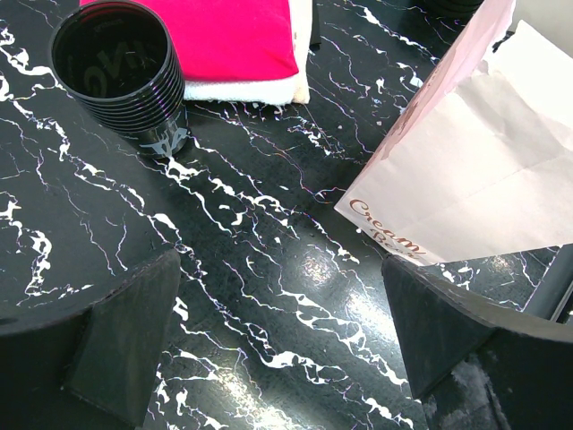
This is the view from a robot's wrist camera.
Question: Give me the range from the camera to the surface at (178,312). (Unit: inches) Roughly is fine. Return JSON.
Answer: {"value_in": 14}

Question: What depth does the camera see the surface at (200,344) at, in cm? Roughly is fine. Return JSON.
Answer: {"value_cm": 35}

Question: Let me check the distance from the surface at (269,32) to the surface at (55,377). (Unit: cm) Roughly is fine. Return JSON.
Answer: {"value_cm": 38}

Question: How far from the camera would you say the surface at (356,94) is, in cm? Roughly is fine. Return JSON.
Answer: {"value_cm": 43}

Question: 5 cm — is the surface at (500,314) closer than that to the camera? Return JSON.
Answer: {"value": false}

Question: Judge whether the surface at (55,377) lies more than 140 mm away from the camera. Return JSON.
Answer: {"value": false}

